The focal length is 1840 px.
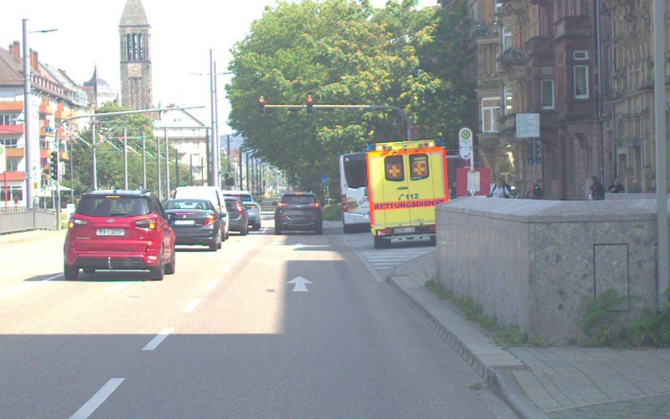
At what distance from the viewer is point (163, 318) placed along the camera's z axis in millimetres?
22665

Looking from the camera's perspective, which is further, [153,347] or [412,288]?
[412,288]

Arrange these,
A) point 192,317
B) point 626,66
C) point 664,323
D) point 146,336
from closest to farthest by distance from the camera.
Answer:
1. point 664,323
2. point 146,336
3. point 192,317
4. point 626,66

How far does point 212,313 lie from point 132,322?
1.98 meters

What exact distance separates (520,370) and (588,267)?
2.45 metres

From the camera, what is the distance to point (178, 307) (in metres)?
24.9

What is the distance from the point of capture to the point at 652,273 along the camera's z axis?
17.0 m

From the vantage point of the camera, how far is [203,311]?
79.5 ft

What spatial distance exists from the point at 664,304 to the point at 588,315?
71 centimetres

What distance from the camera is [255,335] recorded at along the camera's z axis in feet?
66.5

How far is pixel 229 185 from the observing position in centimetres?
5978

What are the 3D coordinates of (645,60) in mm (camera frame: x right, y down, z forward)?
(12441, -5912, 73935)

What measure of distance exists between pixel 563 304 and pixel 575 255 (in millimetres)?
461

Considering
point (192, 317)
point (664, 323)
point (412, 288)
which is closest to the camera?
point (664, 323)

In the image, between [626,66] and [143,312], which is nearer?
[143,312]

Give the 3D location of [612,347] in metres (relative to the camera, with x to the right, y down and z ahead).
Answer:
(2.53, 1.25, 16.76)

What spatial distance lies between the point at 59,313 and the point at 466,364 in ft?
27.8

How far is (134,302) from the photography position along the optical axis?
26.1m

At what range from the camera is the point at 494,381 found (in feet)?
49.4

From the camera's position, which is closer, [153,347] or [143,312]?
[153,347]

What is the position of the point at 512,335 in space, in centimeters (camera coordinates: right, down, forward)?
(175, 123, 1816)

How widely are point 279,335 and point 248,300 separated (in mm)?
6423

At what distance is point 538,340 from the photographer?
56.4 feet
